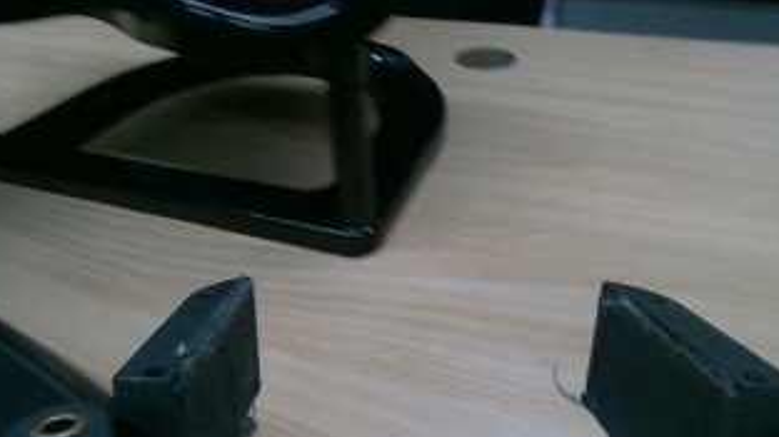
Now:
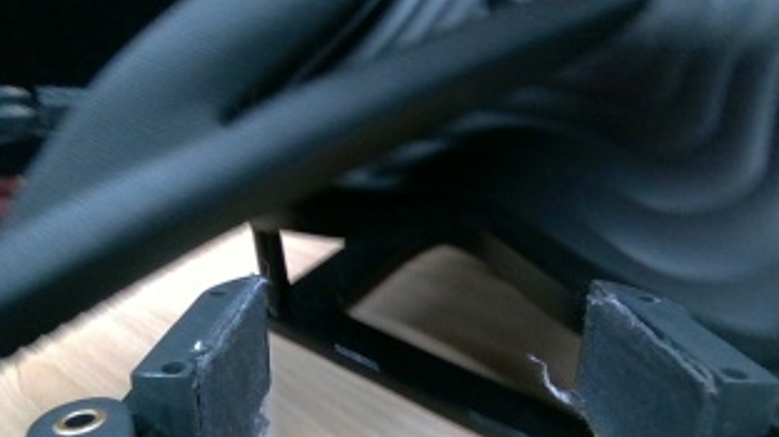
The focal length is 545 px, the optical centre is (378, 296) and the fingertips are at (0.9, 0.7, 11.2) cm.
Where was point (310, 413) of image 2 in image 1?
[15, 230]
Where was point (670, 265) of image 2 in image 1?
out of view
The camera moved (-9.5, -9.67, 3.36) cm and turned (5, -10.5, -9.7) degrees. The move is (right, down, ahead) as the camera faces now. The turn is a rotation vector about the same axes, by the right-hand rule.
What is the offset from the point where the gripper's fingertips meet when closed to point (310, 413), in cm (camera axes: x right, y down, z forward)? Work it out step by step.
In image 1: (15, 230)
Lens distortion: small
Corrected for the turn = (15, 230) rotated by (-5, 10.5, 9.7) degrees = (158, 236)
Disparity in y = 236 - 413 = -177 px
Pixels from centre = 236 - 296 = -60 px
Depth = (focal length · move down - pixels from centre · move ahead) / disparity = (545 · (-9.67) - (-60) · 3.36) / (-177) = (-5270.15 - (-201.6)) / (-177) = -5068.55 / (-177) = 28.6 cm
Right of the camera = (x - centre x) · depth / focal length = (310 - 378) · 28.6 / 545 = -3.6 cm
Down from the camera = (y - centre y) · depth / focal length = (413 - 296) · 28.6 / 545 = 6.1 cm
Offset = (right, down, depth) - fingertips = (-3.6, 6.1, 28.6) - (0.9, 0.7, 11.2) = (-4.5, 5.4, 17.4) cm
Would closing now pinch that exact spot? no
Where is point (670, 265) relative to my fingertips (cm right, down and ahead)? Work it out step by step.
In image 1: out of view, so can't triangulate
Depth ≈ 18.8 cm
Right of the camera = (x - centre x) · depth / focal length = (670 - 378) · 18.8 / 545 = 10.1 cm
Down from the camera = (y - centre y) · depth / focal length = (265 - 296) · 18.8 / 545 = -1.1 cm
Offset = (right, down, depth) - fingertips = (10.1, -1.1, 18.8) - (0.9, 0.7, 11.2) = (9.2, -1.8, 7.6) cm
Would closing now pinch that exact spot? no
